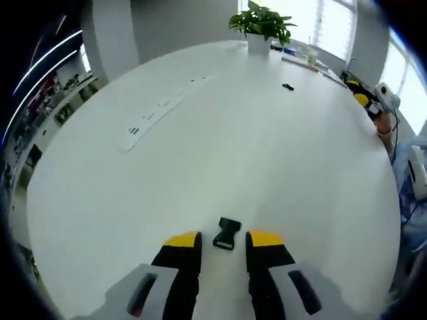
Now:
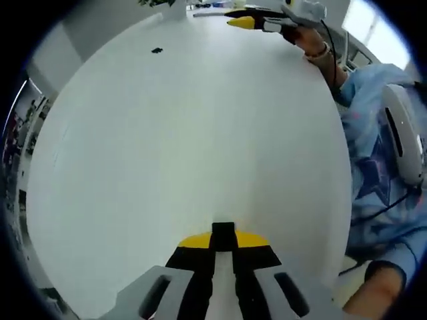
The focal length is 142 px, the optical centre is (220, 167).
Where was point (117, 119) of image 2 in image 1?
[298, 144]
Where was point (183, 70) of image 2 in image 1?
[330, 125]
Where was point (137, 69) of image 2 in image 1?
[283, 99]
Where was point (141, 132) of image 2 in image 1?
[330, 168]
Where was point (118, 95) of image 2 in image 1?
[279, 116]
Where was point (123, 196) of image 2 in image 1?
[329, 219]
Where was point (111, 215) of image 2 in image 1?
[316, 238]
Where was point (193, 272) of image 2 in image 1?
on the gripper
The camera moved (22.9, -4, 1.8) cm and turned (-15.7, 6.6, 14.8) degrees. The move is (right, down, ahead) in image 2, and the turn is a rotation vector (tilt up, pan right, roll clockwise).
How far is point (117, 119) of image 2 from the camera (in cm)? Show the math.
Match in image 1: (298, 144)
Lens distortion: too large to triangulate
Depth ≈ 16.0 cm
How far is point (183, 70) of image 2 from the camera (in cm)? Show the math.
Match in image 1: (330, 125)
Lens distortion: too large to triangulate
Depth ≈ 18.6 cm
